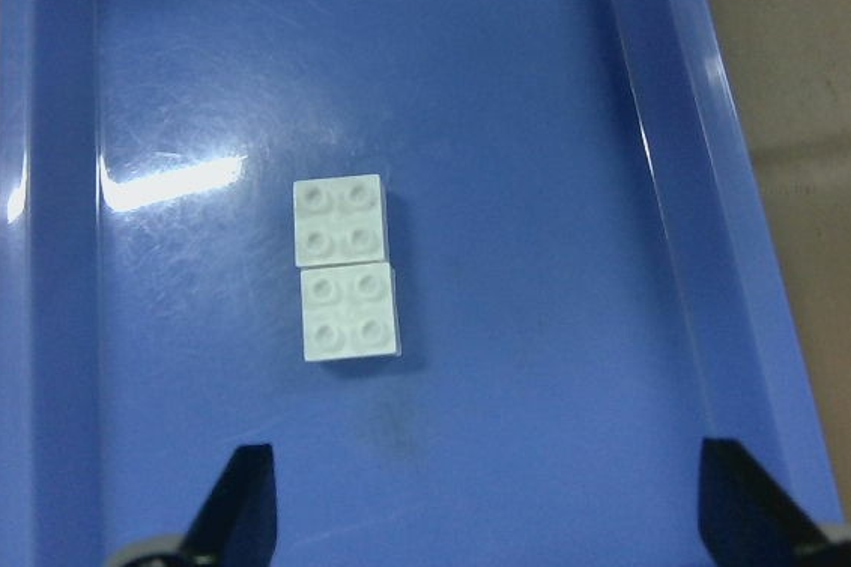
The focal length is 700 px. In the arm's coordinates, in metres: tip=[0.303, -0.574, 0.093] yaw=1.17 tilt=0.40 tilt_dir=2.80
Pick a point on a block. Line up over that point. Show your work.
Block: at (349, 319)
Going straight down, the gripper lands at: (475, 449)
Error right in the image ≈ -0.042 m
Error up in the image ≈ 0.043 m
Image right, in the arm's axes = (cos(yaw), sin(yaw)) = (cos(1.17), sin(1.17)) = (0.390, 0.921)
Image up, in the arm's axes = (-sin(yaw), cos(yaw)) = (-0.921, 0.390)
Move = error right * image right + error up * image up = -0.042 * (0.390, 0.921) + 0.043 * (-0.921, 0.390) = (-0.056, -0.022) m
Target = tip + move = (0.303, -0.574) + (-0.056, -0.022) = (0.247, -0.596) m
Length of the move = sqrt((-0.056)^2 + (-0.022)^2) = 0.060 m
Already lined up (within 0.02 m)? 0.060 >= 0.02, so no
